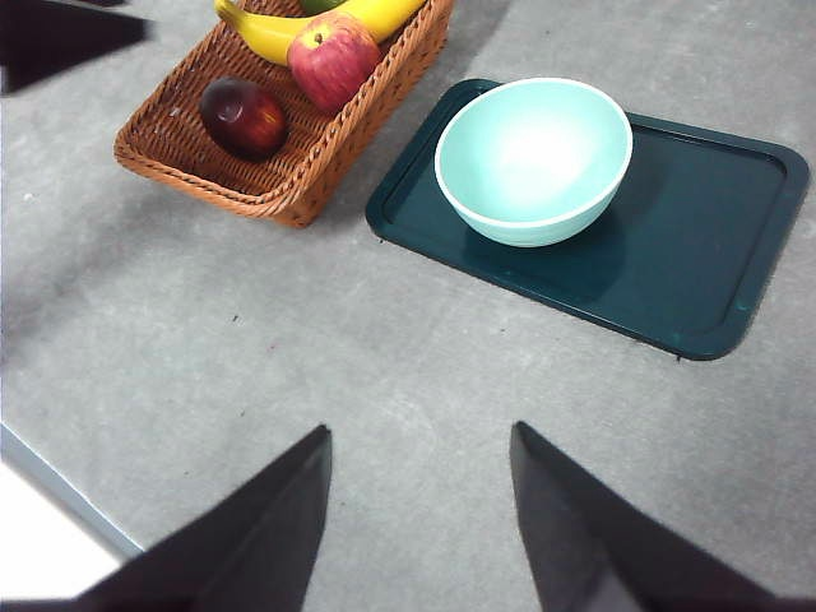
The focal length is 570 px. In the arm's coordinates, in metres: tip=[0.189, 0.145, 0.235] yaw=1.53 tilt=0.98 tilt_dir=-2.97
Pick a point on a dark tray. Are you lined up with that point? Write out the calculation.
Dark tray: at (670, 270)
Spot straight below the gripper: (539, 583)
Gap right in the image ≈ 0.100 m
Gap up in the image ≈ 0.172 m
Image right, in the arm's axes = (cos(yaw), sin(yaw)) = (cos(1.53), sin(1.53)) = (0.041, 0.999)
Image up, in the arm's axes = (-sin(yaw), cos(yaw)) = (-0.999, 0.041)
Move = gap right × image right + gap up × image up = 0.100 × (0.041, 0.999) + 0.172 × (-0.999, 0.041) = (-0.168, 0.107) m
Target = tip + move = (0.189, 0.145) + (-0.168, 0.107) = (0.021, 0.252) m
Distance to move = √((-0.168)² + 0.107²) = 0.199 m
Lined up (within 0.02 m)? 0.199 ≥ 0.02, so no
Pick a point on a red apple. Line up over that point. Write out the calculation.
Red apple: at (333, 56)
Spot straight below the gripper: (539, 583)
Gap right in the image ≈ -0.103 m
Gap up in the image ≈ 0.348 m
Image right, in the arm's axes = (cos(yaw), sin(yaw)) = (cos(1.53), sin(1.53)) = (0.041, 0.999)
Image up, in the arm's axes = (-sin(yaw), cos(yaw)) = (-0.999, 0.041)
Move = gap right × image right + gap up × image up = -0.103 × (0.041, 0.999) + 0.348 × (-0.999, 0.041) = (-0.352, -0.089) m
Target = tip + move = (0.189, 0.145) + (-0.352, -0.089) = (-0.163, 0.056) m
Distance to move = √((-0.352)² + (-0.089)²) = 0.363 m
Lined up to begin with (within 0.02 m)? 0.363 ≥ 0.02, so no
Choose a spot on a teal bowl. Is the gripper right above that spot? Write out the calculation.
Teal bowl: at (531, 162)
Spot straight below the gripper: (539, 583)
Gap right in the image ≈ 0.027 m
Gap up in the image ≈ 0.268 m
Image right, in the arm's axes = (cos(yaw), sin(yaw)) = (cos(1.53), sin(1.53)) = (0.041, 0.999)
Image up, in the arm's axes = (-sin(yaw), cos(yaw)) = (-0.999, 0.041)
Move = gap right × image right + gap up × image up = 0.027 × (0.041, 0.999) + 0.268 × (-0.999, 0.041) = (-0.267, 0.038) m
Target = tip + move = (0.189, 0.145) + (-0.267, 0.038) = (-0.078, 0.183) m
Distance to move = √((-0.267)² + 0.038²) = 0.270 m
Lined up (within 0.02 m)? 0.270 ≥ 0.02, so no
